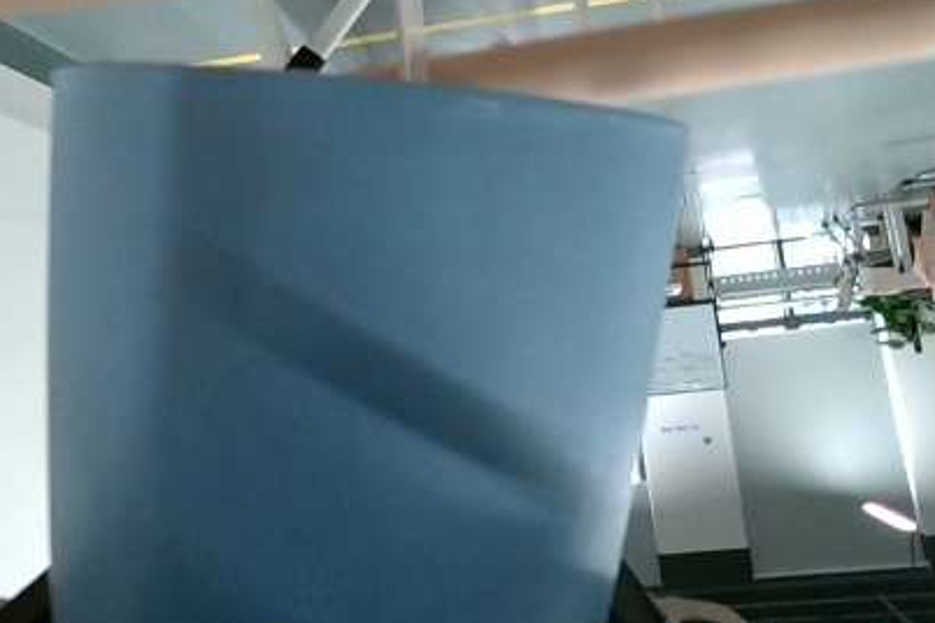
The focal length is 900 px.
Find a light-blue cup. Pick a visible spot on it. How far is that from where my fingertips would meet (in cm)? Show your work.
Where the fingertips would meet: pixel (355, 525), depth ≈ 16.4 cm
Light-blue cup: pixel (359, 407), depth ≈ 8.0 cm
Ahead = object depth - fingertip depth = 8.0 - 16.4 = -8.4 cm
Right of the fingertips ≈ 0.6 cm
Down from the fingertips ≈ -4.2 cm
Straight-line distance = √(ahead² + right² + down²) = √((-8.4)² + 0.6² + (-4.2)²) = 9.4 cm
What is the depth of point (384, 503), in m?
0.08
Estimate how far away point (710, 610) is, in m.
0.11
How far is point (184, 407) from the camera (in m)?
0.08
